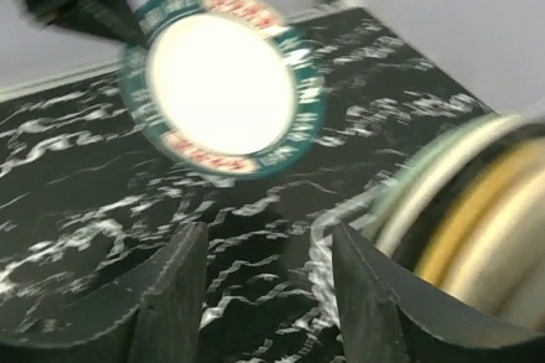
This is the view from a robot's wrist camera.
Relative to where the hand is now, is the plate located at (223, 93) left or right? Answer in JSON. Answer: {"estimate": "left"}
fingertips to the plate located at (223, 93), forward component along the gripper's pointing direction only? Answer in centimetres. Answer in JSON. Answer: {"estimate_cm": 26.6}
